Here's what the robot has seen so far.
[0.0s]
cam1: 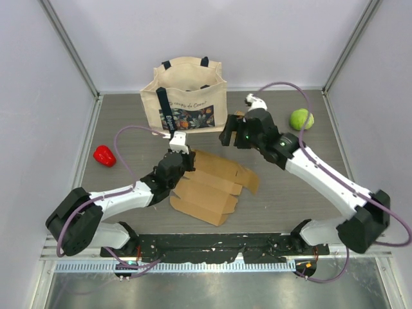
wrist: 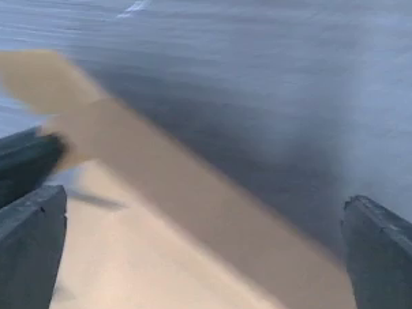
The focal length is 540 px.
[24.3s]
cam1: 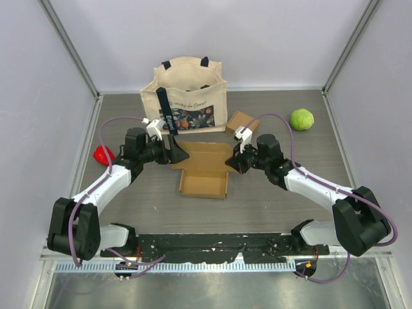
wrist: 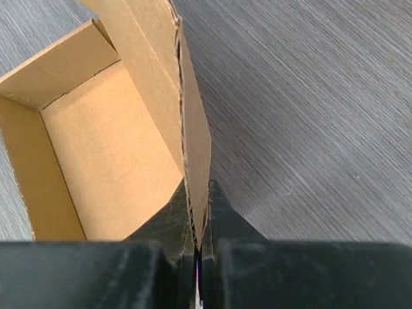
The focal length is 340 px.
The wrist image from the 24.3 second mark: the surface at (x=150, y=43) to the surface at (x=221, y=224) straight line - 9 centimeters.
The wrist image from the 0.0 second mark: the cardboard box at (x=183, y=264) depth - 39 centimeters.
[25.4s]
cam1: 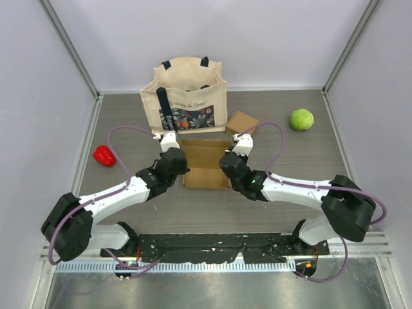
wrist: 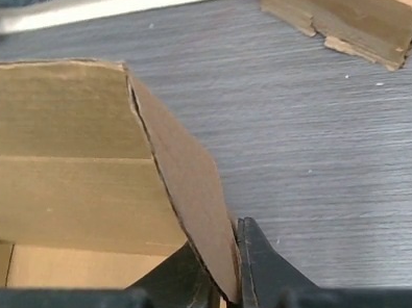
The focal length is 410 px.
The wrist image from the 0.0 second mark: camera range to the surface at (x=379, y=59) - 34 centimeters.
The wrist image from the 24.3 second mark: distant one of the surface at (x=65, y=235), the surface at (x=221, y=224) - The surface at (x=65, y=235).
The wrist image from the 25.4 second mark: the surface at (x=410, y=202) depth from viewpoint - 23 centimeters.
